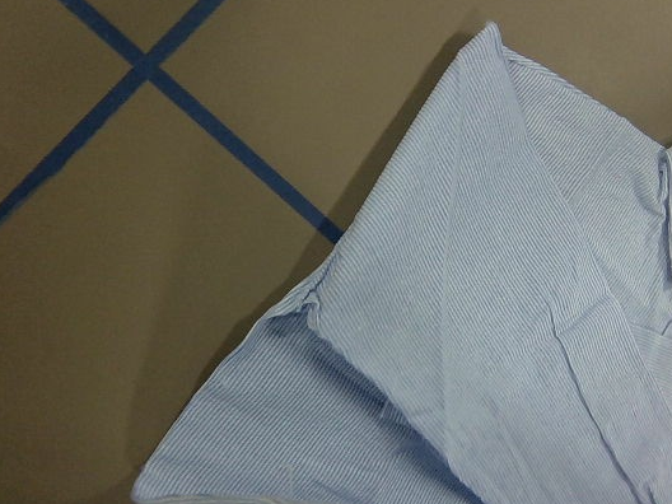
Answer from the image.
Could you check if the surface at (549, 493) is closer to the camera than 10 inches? Nope
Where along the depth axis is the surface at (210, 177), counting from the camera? Roughly 13.7 inches.
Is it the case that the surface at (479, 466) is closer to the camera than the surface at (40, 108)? Nope
